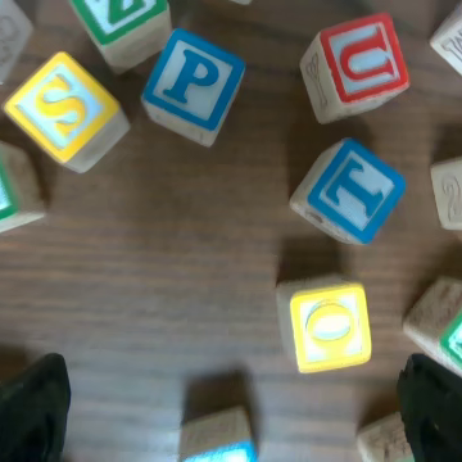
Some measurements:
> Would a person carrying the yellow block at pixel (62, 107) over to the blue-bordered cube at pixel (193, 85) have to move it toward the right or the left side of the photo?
right
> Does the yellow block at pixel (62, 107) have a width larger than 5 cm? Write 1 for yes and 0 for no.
0
